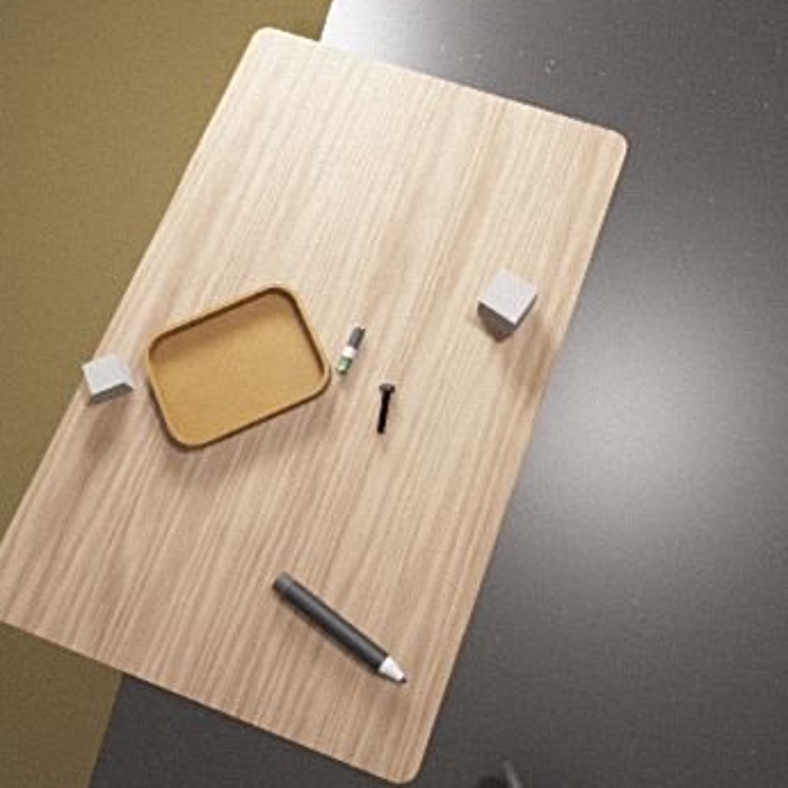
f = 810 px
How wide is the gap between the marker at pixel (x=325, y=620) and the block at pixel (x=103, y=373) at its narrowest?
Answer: 8 in.
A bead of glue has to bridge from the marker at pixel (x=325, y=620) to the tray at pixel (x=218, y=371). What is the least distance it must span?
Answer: 5 in.
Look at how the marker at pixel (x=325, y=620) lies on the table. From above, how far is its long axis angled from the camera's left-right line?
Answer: 37 deg.
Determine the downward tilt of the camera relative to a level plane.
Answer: 75 deg.
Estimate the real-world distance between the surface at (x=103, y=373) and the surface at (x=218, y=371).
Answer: 4 in.
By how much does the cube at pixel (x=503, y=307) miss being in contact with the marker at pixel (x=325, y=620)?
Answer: 11 in.
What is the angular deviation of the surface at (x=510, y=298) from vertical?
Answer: 90 deg.
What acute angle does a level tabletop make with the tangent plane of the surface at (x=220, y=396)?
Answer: 0 deg.
